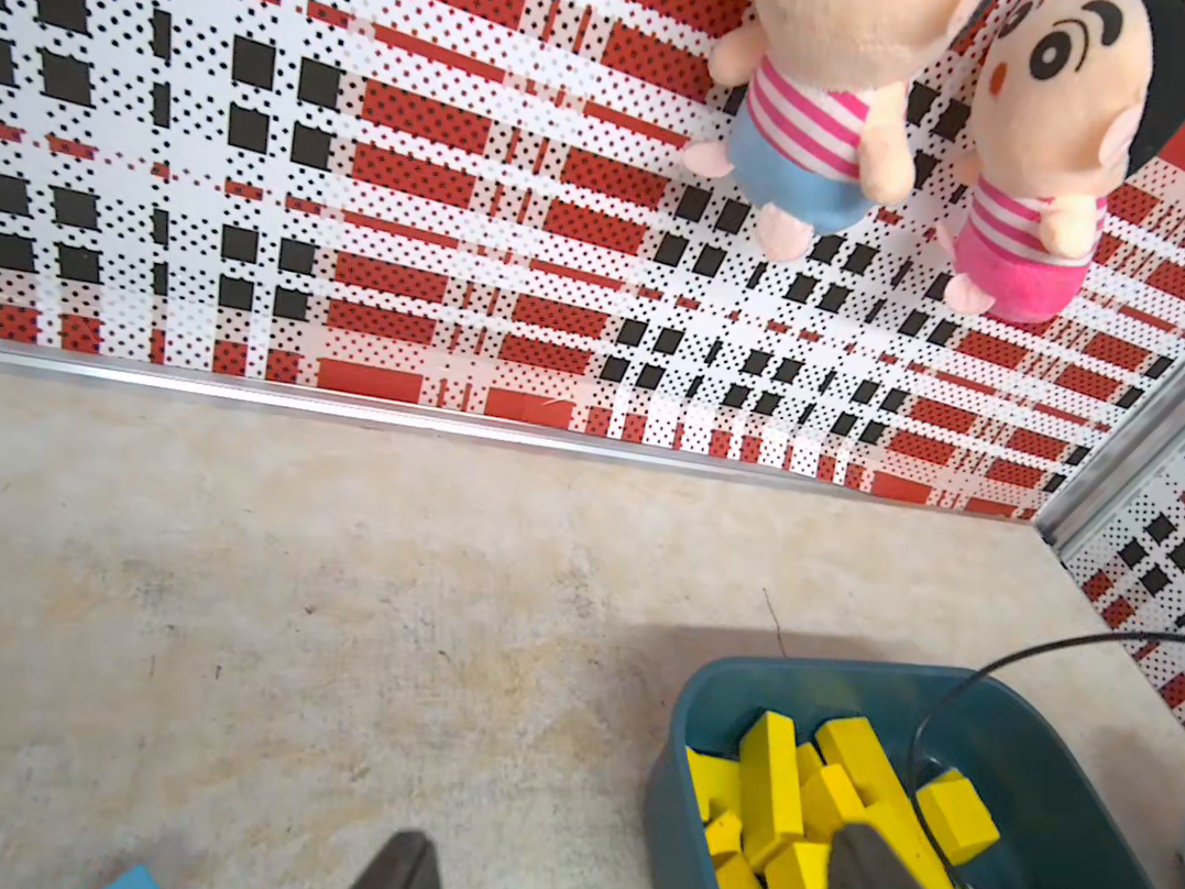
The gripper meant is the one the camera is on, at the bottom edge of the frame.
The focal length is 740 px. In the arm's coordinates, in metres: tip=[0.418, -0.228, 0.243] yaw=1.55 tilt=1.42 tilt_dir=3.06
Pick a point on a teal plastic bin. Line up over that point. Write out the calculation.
Teal plastic bin: at (1095, 854)
Where the gripper would land: below the image
Offset right in the image ≈ 0.333 m
Offset up in the image ≈ 0.145 m
Image right, in the arm's axes = (cos(yaw), sin(yaw)) = (cos(1.55), sin(1.55)) = (0.021, 1.000)
Image up, in the arm's axes = (-sin(yaw), cos(yaw)) = (-1.000, 0.021)
Move = offset right × image right + offset up × image up = 0.333 × (0.021, 1.000) + 0.145 × (-1.000, 0.021) = (-0.138, 0.336) m
Goal = tip + move = (0.418, -0.228) + (-0.138, 0.336) = (0.280, 0.108) m
Distance to move = √((-0.138)² + 0.336²) = 0.363 m
Lined up before the move (within 0.02 m)? 0.363 ≥ 0.02, so no
